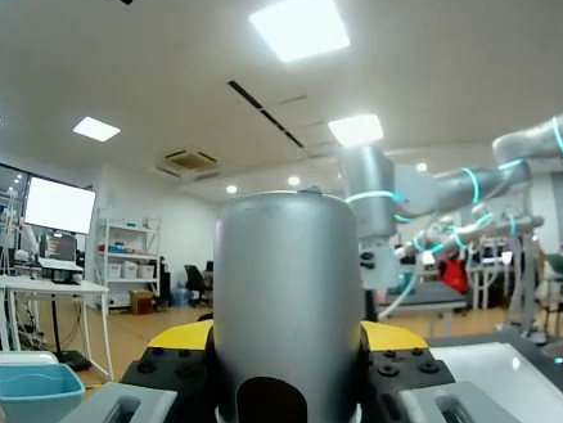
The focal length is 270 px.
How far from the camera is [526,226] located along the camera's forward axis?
4.332ft

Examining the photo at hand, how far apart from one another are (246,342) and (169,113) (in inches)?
129.66

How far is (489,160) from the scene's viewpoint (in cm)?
357.9

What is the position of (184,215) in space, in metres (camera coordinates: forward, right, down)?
(5.504, -2.050, 0.085)

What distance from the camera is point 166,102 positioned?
2.62 meters

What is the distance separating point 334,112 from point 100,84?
2.60 meters

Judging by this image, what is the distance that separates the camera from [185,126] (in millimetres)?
3201

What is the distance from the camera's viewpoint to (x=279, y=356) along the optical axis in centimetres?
7.0

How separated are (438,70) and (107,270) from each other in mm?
5086

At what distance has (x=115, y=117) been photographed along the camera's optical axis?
2787mm

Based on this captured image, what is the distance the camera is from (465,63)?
178.2 cm

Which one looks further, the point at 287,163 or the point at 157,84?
the point at 287,163

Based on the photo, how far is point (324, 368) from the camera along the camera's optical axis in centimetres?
7.0

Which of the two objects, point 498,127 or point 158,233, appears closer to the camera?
point 498,127

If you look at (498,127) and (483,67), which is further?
(498,127)

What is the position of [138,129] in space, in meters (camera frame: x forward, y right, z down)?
(3.150, -1.916, -1.082)

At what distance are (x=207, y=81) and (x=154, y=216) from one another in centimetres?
337.8

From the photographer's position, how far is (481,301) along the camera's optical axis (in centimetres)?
357.0

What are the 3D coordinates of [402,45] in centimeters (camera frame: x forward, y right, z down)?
(176.7, 98.1, -136.2)

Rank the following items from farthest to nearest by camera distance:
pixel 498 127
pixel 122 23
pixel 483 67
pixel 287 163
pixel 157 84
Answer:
1. pixel 287 163
2. pixel 498 127
3. pixel 157 84
4. pixel 483 67
5. pixel 122 23

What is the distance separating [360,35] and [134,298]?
15.024ft

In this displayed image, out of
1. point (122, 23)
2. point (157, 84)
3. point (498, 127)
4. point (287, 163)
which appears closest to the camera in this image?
point (122, 23)

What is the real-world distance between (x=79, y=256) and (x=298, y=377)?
5.67 metres
